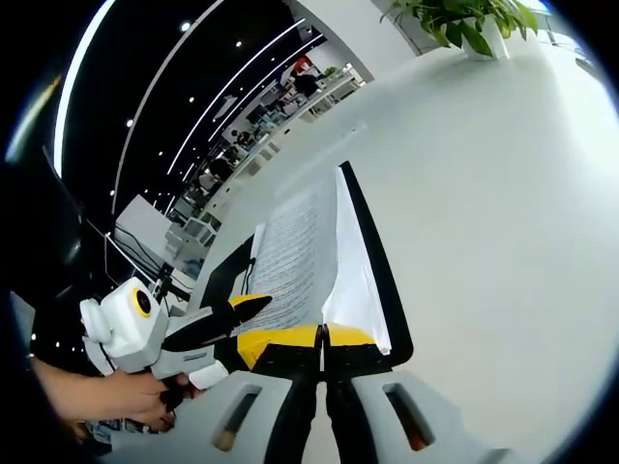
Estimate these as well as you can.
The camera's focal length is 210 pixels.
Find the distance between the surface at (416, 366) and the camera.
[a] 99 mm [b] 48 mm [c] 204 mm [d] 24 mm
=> a
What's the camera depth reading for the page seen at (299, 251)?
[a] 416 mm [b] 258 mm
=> b
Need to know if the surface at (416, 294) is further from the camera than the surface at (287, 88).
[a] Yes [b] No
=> b
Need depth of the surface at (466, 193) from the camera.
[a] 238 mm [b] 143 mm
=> b
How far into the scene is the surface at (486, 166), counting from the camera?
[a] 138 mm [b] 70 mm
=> a
